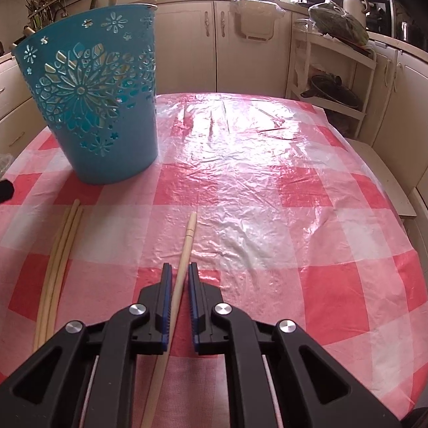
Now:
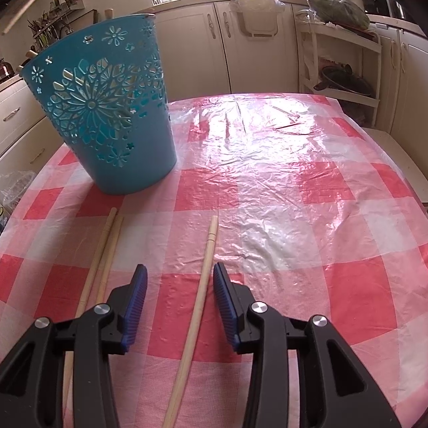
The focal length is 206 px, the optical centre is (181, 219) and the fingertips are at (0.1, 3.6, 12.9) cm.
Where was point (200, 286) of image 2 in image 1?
[177, 281]
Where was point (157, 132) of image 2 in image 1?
[142, 124]
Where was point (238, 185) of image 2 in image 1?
[218, 183]
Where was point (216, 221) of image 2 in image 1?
[194, 217]
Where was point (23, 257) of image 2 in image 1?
out of view
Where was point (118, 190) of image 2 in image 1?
[97, 180]
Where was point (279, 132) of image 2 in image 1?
[262, 135]
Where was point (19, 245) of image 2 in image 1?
out of view
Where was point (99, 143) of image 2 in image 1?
[83, 131]
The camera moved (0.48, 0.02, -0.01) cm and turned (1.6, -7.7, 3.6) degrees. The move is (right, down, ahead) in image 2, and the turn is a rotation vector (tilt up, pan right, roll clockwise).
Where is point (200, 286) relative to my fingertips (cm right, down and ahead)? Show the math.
Same point in image 1: (177, 281)
Lens distortion: small
Without the rotation = (177, 281) rotated by (-1.6, 7.7, -3.6) degrees = (209, 287)
Disparity in x = 209 − 200 = 9 px, too small to triangulate
Depth ≈ 12.6 cm
Right of the camera ≈ 1.3 cm
Down from the camera ≈ 4.3 cm
Offset = (right, down, depth) − fingertips = (1.3, 4.3, 12.6) − (0.1, 3.6, 12.9) = (1.2, 0.7, -0.3) cm
Is that point where the fingertips would close? yes
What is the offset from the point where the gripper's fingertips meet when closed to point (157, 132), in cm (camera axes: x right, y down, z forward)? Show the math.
Same point in image 1: (142, 124)
Lens distortion: too large to triangulate
Depth ≈ 17.3 cm
Right of the camera ≈ -2.1 cm
Down from the camera ≈ -7.9 cm
Offset = (right, down, depth) − fingertips = (-2.1, -7.9, 17.3) − (0.1, 3.6, 12.9) = (-2.2, -11.5, 4.4) cm
Is that point where the fingertips would close? no
